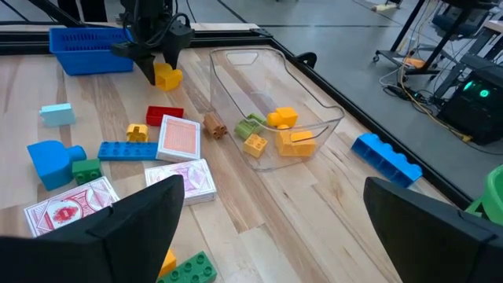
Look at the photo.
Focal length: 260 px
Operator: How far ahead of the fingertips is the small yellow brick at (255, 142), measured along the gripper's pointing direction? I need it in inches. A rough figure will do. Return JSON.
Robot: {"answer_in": 11}
